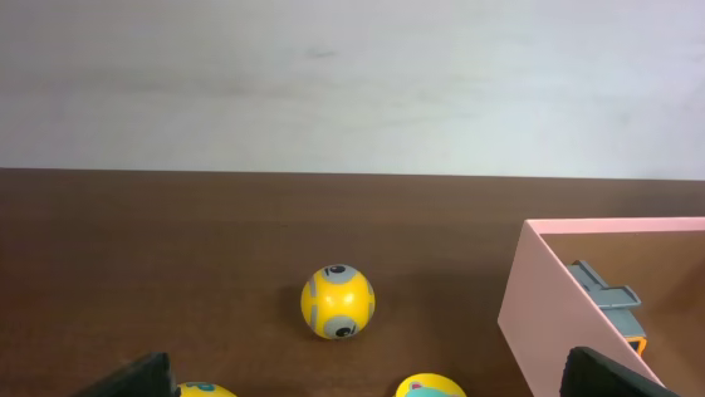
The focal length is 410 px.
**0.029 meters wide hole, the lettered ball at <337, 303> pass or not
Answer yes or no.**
no

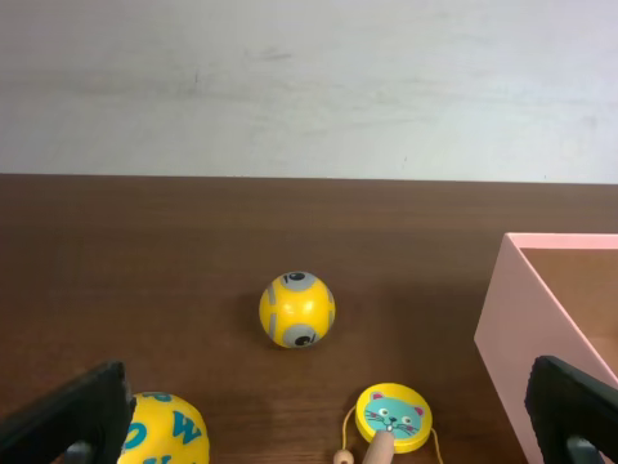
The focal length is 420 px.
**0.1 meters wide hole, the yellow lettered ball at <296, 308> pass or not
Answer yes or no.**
yes

